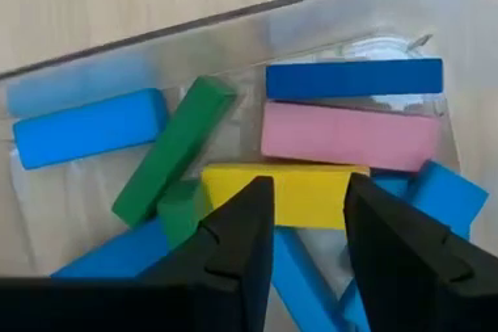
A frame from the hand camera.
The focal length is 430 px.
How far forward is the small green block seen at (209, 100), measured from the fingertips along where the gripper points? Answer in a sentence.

The approach depth from the fingertips to the small green block seen at (209, 100) is about 85 mm.

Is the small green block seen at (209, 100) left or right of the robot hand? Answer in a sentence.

Relative to my fingers, the small green block seen at (209, 100) is on my left.

